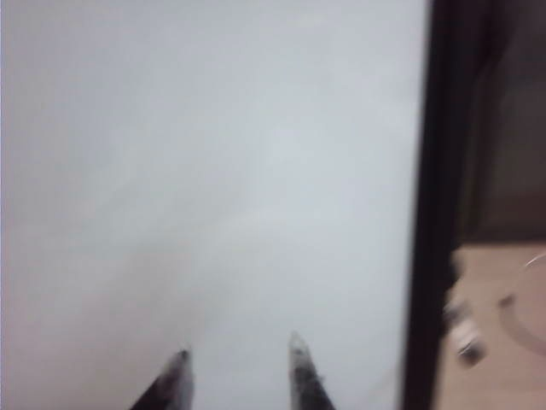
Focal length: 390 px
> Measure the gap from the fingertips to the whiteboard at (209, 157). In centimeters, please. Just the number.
27
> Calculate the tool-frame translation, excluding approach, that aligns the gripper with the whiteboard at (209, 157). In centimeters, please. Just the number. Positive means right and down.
(-6, 7)
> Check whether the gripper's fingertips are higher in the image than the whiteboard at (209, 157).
no
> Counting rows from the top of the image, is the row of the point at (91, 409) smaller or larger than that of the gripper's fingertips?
larger
